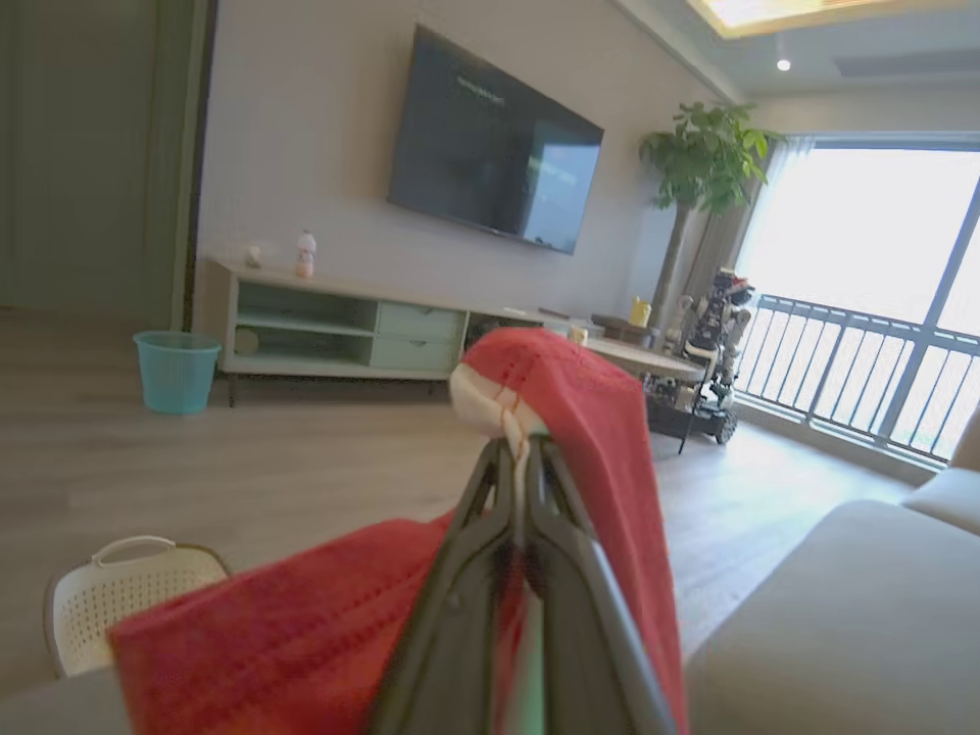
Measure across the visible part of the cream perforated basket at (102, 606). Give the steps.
Real size ≈ 24.9 cm
Opposite edges: (50, 646), (186, 545)
Apparent size = √((186 - 50)² + (646 - 545)²) = 169 px
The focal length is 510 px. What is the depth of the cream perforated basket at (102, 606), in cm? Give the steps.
Distance = focal length × real size / apparent size = 510 × 24.9 / 169 = 75.1 cm
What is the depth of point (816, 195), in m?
3.290
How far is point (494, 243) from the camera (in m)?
2.539
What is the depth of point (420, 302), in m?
2.121
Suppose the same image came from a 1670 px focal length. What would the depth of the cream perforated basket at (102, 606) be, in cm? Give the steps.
Distance = focal length × real size / apparent size = 1670 × 24.9 / 169 = 246.1 cm
